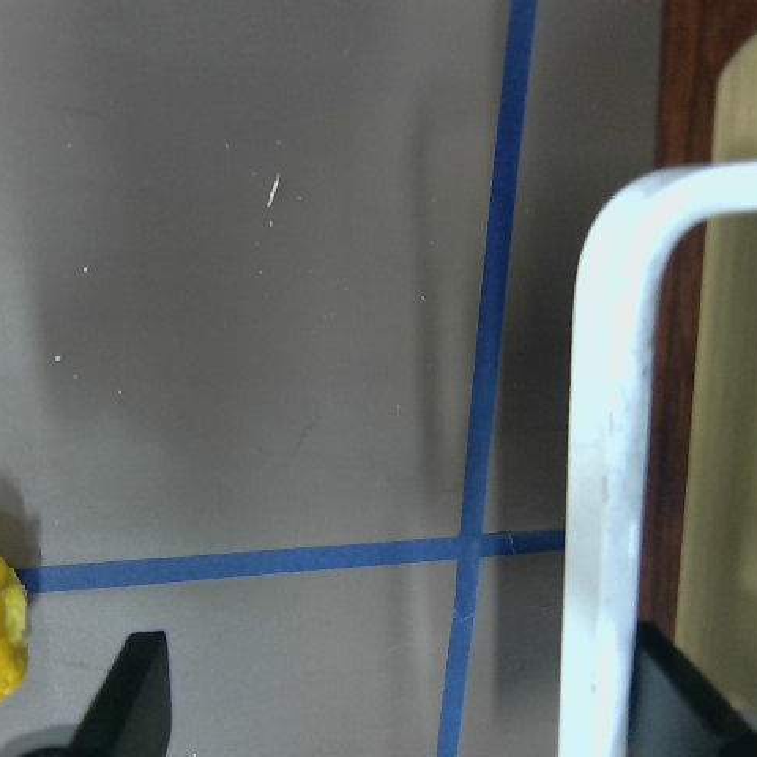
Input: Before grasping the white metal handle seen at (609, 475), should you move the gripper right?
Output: yes
